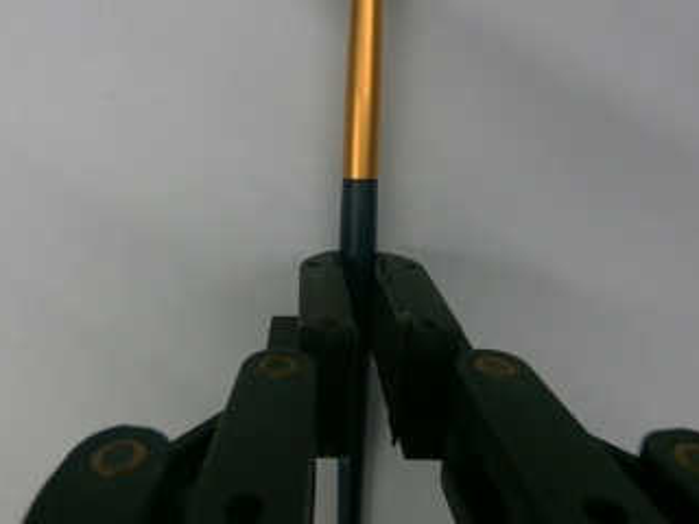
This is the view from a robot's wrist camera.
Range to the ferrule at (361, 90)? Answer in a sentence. The distance between the camera and the ferrule at (361, 90) comes out to 3.4 inches.
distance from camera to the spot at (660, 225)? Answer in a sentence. The distance from the camera to the spot at (660, 225) is 4.1 inches.
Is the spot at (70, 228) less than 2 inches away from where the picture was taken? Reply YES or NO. NO
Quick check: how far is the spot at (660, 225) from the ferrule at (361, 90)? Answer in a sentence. The 3D distance between the spot at (660, 225) and the ferrule at (361, 90) comes to 2.8 inches.
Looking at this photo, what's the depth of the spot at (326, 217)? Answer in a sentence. The camera is separated from the spot at (326, 217) by 4.0 inches.
